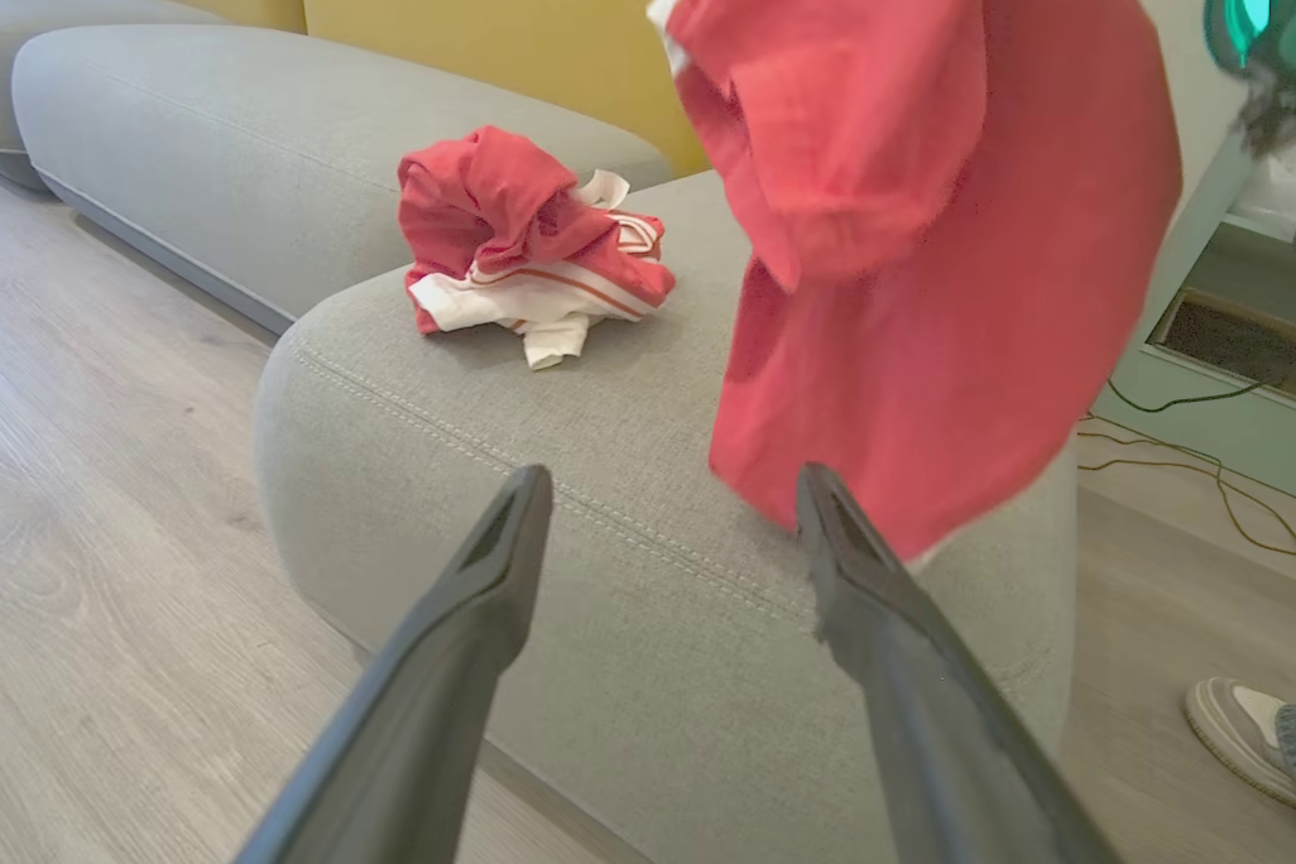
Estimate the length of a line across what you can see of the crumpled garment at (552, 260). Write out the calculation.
True span ≈ 16.7 cm
Edges: (399, 211), (666, 296)
Apparent span = √((666 - 399)² + (296 - 211)²) = 280 px
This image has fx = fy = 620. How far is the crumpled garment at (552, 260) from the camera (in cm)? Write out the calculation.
Depth = focal length × true span / apparent span = 620 × 16.7 / 280 = 37.0 cm
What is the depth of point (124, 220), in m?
0.98
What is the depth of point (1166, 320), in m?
1.15
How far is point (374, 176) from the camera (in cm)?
68.5
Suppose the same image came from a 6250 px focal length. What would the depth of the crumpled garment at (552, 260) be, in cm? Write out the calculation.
Depth = focal length × true span / apparent span = 6250 × 16.7 / 280 = 372.8 cm
